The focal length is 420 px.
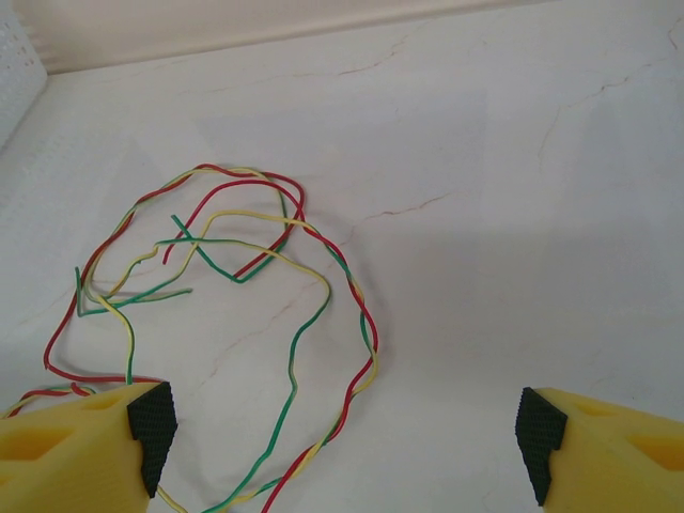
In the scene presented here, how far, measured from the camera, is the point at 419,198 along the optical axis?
0.300m

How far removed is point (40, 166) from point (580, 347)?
0.513 metres

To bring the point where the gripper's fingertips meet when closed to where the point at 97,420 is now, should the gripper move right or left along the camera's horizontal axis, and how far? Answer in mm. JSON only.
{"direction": "left", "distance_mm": 44}

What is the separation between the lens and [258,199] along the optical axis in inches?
13.28

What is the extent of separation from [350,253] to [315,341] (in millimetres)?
65

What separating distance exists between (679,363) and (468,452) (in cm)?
11.5

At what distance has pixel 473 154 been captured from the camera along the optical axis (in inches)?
12.12

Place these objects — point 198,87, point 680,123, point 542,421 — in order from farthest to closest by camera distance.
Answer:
point 198,87, point 680,123, point 542,421

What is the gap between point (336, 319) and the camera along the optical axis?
0.269 m

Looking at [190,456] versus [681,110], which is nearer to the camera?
[190,456]

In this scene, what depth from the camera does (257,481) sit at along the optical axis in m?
0.231

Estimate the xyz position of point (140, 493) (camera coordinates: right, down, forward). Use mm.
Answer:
(-39, 47, 82)

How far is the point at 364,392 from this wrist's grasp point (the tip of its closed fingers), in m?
0.155

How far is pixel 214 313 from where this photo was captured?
11.53 inches

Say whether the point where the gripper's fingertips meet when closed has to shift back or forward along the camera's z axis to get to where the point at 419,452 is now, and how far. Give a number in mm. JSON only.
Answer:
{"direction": "forward", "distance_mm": 125}

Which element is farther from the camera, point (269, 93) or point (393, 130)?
point (269, 93)

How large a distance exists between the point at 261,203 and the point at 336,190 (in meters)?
0.061

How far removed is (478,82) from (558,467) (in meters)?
0.330

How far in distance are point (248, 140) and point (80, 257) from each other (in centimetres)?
17.5

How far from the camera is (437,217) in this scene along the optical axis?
289 mm

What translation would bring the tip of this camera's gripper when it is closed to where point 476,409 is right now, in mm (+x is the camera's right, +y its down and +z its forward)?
(71, 48, 129)

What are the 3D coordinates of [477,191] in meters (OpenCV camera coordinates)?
(0.095, -0.045, 0.291)

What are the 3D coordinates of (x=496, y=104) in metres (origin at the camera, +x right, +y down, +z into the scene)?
(0.123, -0.119, 0.327)

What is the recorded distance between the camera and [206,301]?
300 mm

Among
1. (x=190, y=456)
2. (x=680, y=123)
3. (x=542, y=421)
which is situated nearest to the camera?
(x=542, y=421)

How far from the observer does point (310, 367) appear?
25.7 cm

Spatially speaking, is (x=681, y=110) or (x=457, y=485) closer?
(x=457, y=485)
